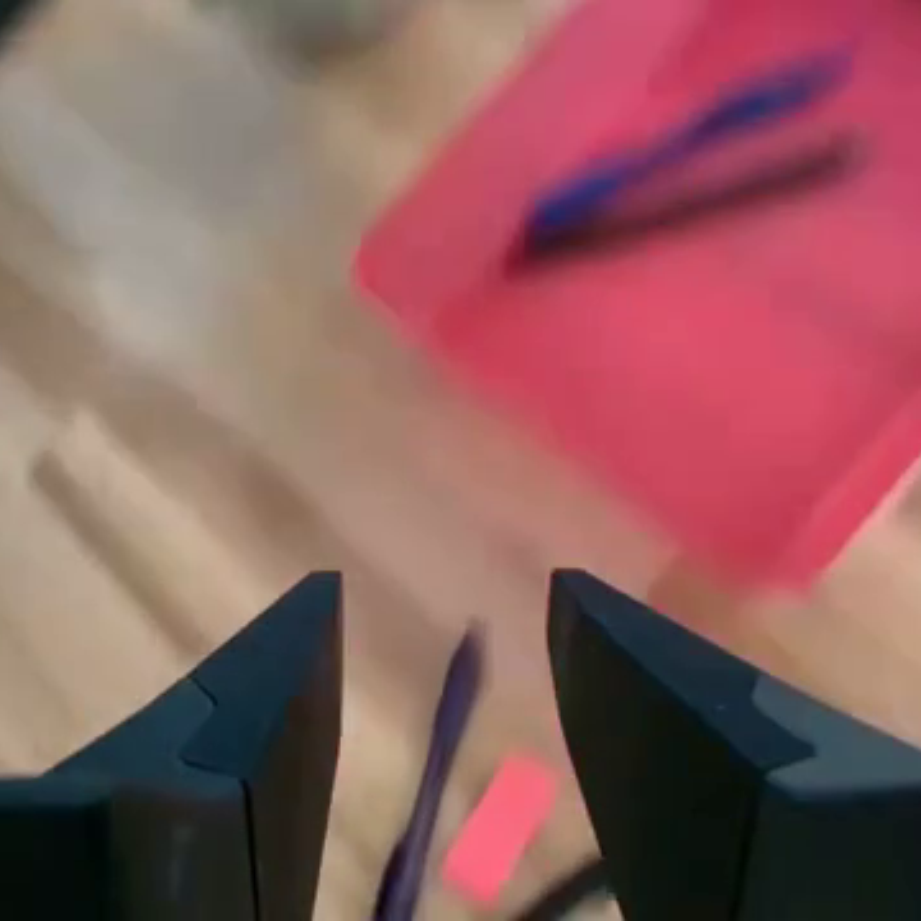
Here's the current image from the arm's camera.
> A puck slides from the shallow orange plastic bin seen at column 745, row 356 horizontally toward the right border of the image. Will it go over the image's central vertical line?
no
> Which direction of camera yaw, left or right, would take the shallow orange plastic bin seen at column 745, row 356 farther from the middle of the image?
left
